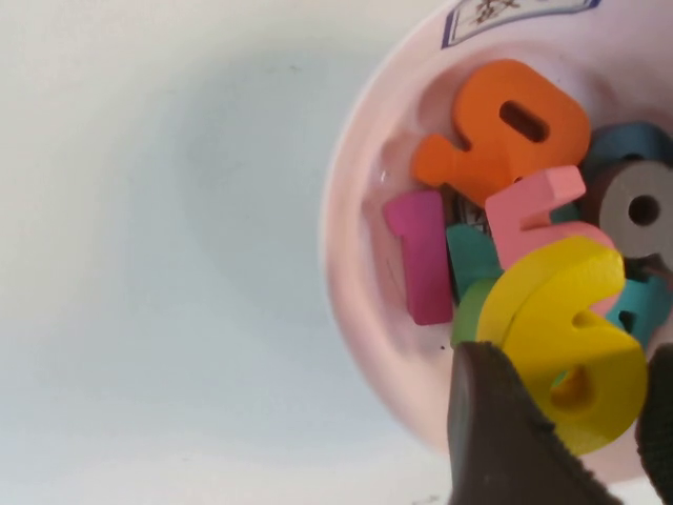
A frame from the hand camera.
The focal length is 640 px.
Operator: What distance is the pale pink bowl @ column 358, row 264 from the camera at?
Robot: Roughly 17.5 centimeters from the viewpoint.
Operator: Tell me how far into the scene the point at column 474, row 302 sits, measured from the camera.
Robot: Depth: 16.7 centimeters.
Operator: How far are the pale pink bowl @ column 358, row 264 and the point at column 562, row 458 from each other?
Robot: Close to 10.5 centimeters.
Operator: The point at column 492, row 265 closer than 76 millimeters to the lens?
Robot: no
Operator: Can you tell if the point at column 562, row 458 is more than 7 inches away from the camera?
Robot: no
